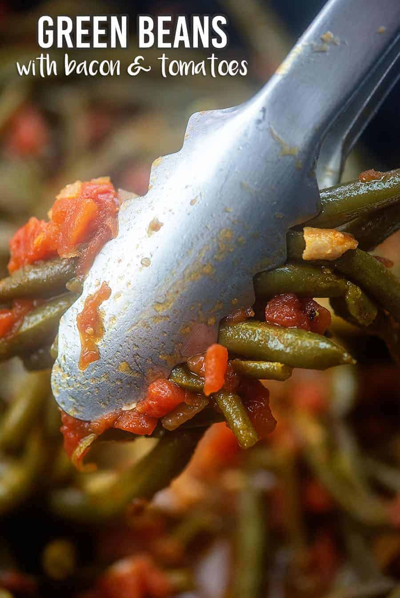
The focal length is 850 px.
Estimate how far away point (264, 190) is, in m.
0.182
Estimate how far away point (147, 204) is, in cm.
19.1
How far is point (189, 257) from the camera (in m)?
0.185
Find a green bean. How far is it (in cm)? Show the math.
Location: (129, 481)
Edge pixels: (65, 517), (203, 430)
Span in the image = √((203 - 65)² + (517 - 430)²) = 163 px
Actual span ≈ 4.6 cm
Distance = focal length · actual span / span in the image = 850 · 4.6 / 163 = 24.0 cm
